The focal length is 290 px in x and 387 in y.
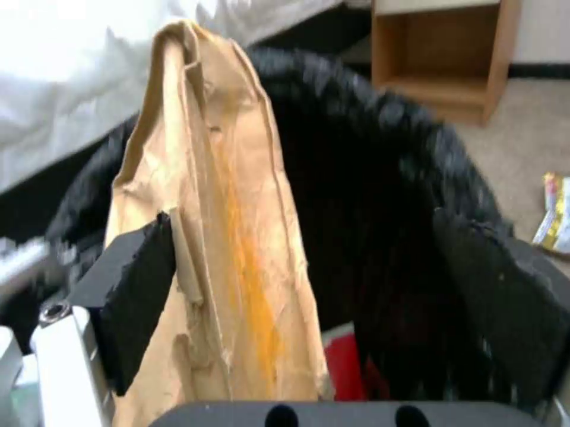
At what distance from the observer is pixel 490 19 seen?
1012 mm

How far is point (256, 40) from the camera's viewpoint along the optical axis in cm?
70.1

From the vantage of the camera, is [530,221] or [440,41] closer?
[530,221]

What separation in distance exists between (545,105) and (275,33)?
916 mm

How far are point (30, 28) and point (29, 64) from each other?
0.035 meters

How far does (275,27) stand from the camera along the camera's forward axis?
74.2cm

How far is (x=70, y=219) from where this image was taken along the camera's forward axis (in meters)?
0.161

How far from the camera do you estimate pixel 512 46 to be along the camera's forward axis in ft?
3.395

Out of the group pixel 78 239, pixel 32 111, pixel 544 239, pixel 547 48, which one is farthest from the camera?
pixel 547 48

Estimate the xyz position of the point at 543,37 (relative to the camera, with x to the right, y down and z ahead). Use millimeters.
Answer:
(932, -482, 1041)

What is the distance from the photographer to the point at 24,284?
12.1 cm

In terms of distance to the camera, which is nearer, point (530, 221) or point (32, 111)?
point (32, 111)

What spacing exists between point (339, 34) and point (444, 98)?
39.4 centimetres

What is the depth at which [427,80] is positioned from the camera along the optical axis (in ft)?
3.596

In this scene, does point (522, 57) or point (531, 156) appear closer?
point (531, 156)

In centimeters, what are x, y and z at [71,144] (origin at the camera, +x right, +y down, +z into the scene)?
(-32.7, -8.0, 43.7)

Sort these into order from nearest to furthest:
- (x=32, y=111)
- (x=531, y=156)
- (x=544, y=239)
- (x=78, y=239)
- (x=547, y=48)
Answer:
(x=78, y=239), (x=32, y=111), (x=544, y=239), (x=531, y=156), (x=547, y=48)

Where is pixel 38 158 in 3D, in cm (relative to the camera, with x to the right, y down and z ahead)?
(-36.0, -6.1, 41.7)

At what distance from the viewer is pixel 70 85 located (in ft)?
1.361

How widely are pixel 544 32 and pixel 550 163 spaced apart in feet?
1.780

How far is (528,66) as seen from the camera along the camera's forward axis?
1092 millimetres

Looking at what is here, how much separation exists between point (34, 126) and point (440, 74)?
1.233 m

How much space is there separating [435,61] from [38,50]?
1.277m
